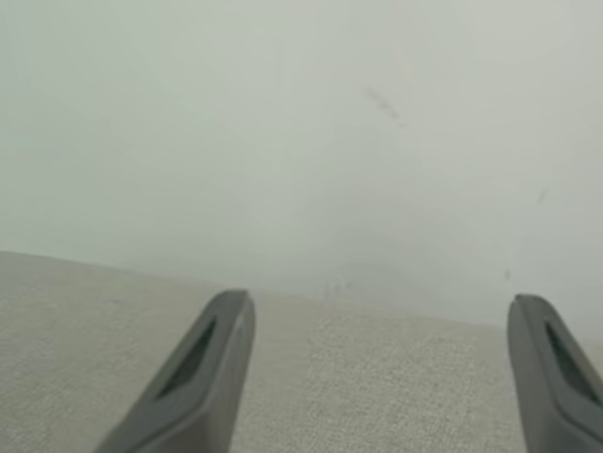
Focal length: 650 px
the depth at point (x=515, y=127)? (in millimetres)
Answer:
590 mm
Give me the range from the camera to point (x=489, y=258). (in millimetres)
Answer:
655 mm
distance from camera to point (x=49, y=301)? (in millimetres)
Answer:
493 mm
